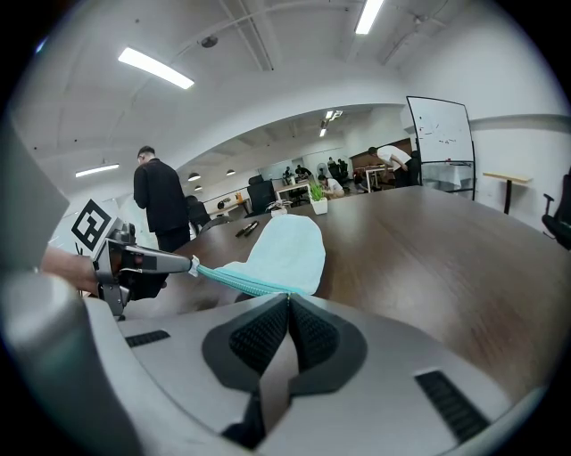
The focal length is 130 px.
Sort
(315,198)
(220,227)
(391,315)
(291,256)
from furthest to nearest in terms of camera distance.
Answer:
(220,227) > (315,198) > (291,256) > (391,315)

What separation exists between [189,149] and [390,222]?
160.32 inches

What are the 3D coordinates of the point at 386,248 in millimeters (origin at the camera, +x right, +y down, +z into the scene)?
(166, 33, 200)

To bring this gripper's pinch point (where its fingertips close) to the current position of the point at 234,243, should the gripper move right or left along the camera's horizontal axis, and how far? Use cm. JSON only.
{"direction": "left", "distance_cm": 17.1}

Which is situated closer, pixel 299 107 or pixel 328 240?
pixel 328 240

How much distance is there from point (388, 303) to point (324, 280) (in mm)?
87

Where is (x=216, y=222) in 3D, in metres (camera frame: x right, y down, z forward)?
(-1.032, -0.094, 1.762)

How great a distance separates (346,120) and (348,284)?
6413 millimetres

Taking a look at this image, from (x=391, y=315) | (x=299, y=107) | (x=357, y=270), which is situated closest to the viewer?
(x=391, y=315)

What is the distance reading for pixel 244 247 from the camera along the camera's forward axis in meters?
0.368

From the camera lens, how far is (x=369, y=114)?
3.343 m

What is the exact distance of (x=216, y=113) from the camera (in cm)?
221.8

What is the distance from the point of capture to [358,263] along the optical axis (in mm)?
191

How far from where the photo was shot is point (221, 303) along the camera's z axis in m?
0.182

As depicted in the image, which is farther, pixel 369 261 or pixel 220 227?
pixel 220 227

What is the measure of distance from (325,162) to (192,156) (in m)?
4.684

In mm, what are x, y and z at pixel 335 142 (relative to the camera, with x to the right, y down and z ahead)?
(1832, -3470, 4732)

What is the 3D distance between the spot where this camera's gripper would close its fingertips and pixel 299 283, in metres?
0.058

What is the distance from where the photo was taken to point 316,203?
1.463 ft

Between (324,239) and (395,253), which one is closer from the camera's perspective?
(395,253)

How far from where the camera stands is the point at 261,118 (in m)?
2.237

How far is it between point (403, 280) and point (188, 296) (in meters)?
0.356

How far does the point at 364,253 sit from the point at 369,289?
0.078 meters

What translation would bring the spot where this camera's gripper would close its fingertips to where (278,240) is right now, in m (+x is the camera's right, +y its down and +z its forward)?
(-0.012, -0.033, 0.137)

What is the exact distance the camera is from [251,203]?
9.180 ft

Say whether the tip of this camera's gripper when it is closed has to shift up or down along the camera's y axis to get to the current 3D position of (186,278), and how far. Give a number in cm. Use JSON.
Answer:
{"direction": "down", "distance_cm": 7.0}

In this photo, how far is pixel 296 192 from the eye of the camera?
14.001ft
